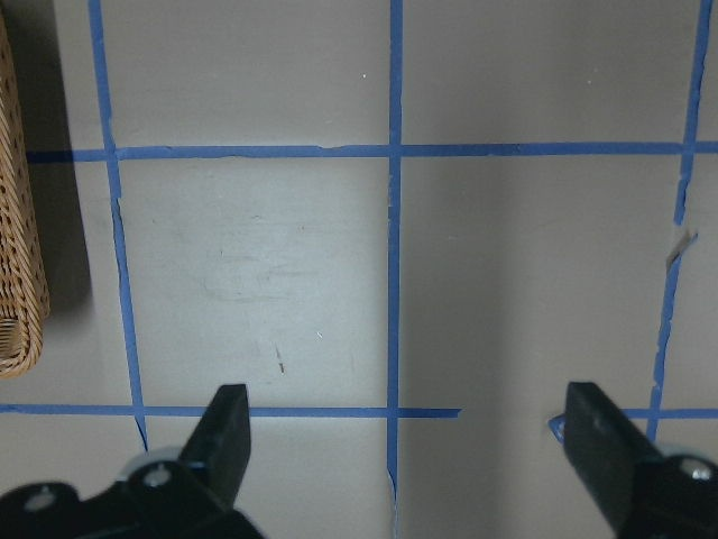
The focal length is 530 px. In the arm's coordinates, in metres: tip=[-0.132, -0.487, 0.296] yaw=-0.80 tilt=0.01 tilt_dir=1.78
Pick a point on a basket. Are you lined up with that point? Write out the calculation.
Basket: at (24, 285)
Where the gripper would land: (392, 243)
Error right in the picture ≈ -0.283 m
Error up in the picture ≈ -0.019 m
Picture right, in the arm's axes = (cos(yaw), sin(yaw)) = (cos(-0.80), sin(-0.80)) = (0.697, -0.717)
Picture up, in the arm's axes = (-sin(yaw), cos(yaw)) = (0.717, 0.697)
Move = error right · picture right + error up · picture up = -0.283 · (0.697, -0.717) + (-0.019) · (0.717, 0.697) = (-0.211, 0.190) m
Target = tip + move = (-0.132, -0.487) + (-0.211, 0.190) = (-0.343, -0.297) m
Distance to move = √((-0.211)² + 0.190²) = 0.284 m
Lined up (within 0.02 m)? 0.284 ≥ 0.02, so no
